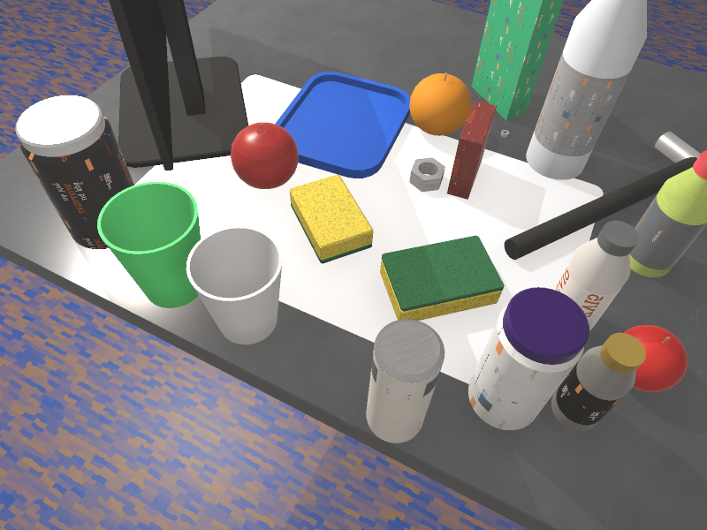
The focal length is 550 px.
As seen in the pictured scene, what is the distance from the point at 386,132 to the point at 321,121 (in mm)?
93

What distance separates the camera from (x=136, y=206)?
550 mm

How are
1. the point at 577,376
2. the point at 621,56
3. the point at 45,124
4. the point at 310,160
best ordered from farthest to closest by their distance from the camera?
the point at 310,160, the point at 621,56, the point at 45,124, the point at 577,376

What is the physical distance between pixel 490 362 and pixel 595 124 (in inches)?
13.98

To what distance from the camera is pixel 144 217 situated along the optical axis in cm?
56.3

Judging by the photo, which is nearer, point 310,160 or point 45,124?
point 45,124

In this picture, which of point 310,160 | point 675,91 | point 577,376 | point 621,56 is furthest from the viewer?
point 675,91

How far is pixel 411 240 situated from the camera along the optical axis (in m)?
0.647

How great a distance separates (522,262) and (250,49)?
21.61 inches

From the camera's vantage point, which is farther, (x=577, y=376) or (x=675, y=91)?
(x=675, y=91)

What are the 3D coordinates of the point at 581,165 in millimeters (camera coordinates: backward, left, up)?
(-706, -291, 127)

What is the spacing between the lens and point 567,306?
424 mm

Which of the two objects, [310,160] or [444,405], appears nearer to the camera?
[444,405]

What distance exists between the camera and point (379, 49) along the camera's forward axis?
0.887 metres

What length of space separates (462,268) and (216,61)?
20.29 inches

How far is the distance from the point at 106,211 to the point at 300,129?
0.317m

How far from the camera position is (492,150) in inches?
29.42

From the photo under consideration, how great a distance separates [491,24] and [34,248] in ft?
2.086

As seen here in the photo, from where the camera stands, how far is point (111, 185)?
567 millimetres

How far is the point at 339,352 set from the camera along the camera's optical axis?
55.6cm

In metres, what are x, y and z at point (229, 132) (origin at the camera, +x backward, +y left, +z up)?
(-0.739, 0.166, 0.176)

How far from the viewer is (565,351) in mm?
401

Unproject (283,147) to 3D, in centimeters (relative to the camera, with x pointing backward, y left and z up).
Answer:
(-64.3, 8.2, 13.7)
